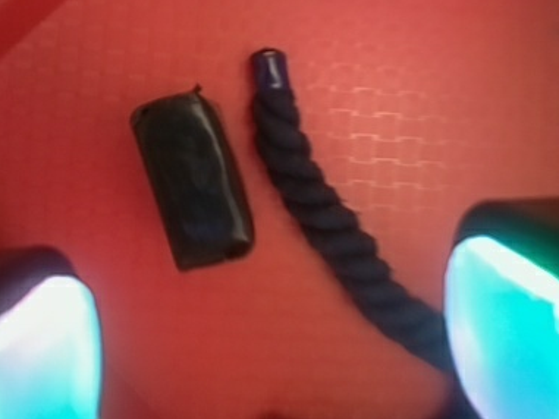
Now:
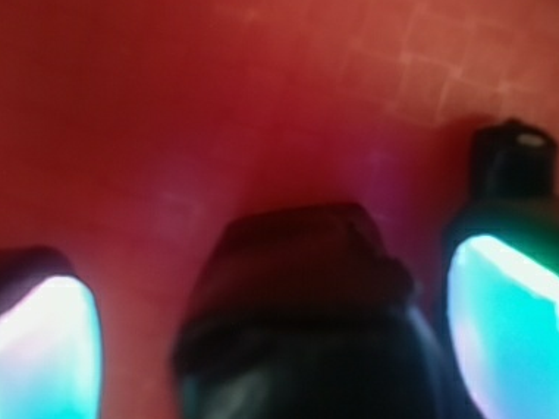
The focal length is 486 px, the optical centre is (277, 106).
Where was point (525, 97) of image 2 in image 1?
[283, 43]
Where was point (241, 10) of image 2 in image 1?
[146, 30]
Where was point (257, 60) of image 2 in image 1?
[158, 51]
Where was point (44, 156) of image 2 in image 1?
[66, 115]
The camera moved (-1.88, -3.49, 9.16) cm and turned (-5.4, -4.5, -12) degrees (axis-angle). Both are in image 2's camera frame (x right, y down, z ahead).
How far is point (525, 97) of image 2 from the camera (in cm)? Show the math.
In image 1: (283, 43)
Lens distortion: small
Without the rotation = (283, 43) rotated by (5.4, 4.5, 12) degrees = (340, 2)
Shift in x = 340 - 525 = -185 px
Pixels from centre = 340 - 277 = 63 px
Depth = (focal length · move right - pixels from centre · move ahead) / shift = (486 · (-1.88) - 63 · 9.16) / (-185) = (-913.68 - 577.08) / (-185) = -1490.76 / (-185) = 8.1 cm
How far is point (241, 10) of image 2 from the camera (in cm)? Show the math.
In image 1: (146, 30)
Lens distortion: small
Without the rotation = (146, 30) rotated by (5.4, 4.5, 12) degrees = (207, -38)
Shift in y = -38 - 10 = -48 px
Pixels from centre = -38 - 106 = -144 px
Depth = (focal length · move down - pixels from centre · move ahead) / shift = (486 · (-3.49) - (-144) · 9.16) / (-48) = (-1696.14 - (-1319.04)) / (-48) = -377.1 / (-48) = 7.9 cm
